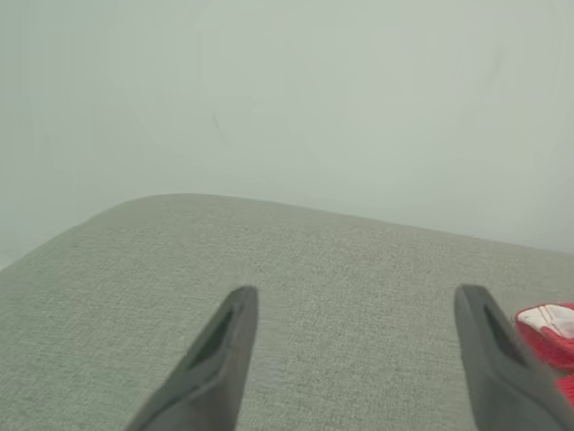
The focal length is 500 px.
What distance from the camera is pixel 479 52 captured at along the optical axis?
0.528 m

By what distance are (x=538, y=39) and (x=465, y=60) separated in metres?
0.075

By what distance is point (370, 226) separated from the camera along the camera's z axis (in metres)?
0.434

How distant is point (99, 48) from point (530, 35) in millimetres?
513

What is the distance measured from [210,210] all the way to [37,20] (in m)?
0.410

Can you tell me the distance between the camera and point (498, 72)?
20.76 inches

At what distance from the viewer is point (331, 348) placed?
276 millimetres

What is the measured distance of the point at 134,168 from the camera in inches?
28.62

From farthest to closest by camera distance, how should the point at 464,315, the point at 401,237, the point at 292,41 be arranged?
the point at 292,41 > the point at 401,237 > the point at 464,315

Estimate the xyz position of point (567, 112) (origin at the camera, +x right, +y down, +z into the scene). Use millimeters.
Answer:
(300, -112, 515)

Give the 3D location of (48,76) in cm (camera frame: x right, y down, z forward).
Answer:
(-31.4, -18.1, 72.5)

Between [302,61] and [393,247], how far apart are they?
293 mm

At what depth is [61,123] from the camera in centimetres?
74.3

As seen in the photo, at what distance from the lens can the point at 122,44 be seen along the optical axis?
2.196ft

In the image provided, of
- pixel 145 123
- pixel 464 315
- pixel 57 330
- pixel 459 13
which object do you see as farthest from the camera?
pixel 145 123

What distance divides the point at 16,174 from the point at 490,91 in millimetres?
682

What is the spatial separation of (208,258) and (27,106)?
0.507 metres

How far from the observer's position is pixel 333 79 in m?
0.592

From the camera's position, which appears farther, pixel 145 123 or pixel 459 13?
pixel 145 123

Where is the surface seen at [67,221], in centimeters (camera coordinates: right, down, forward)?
(-33.1, 1.2, 80.2)

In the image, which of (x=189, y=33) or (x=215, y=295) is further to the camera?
(x=189, y=33)

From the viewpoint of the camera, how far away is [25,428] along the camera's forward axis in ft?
0.784

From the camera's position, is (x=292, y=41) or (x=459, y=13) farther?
(x=292, y=41)
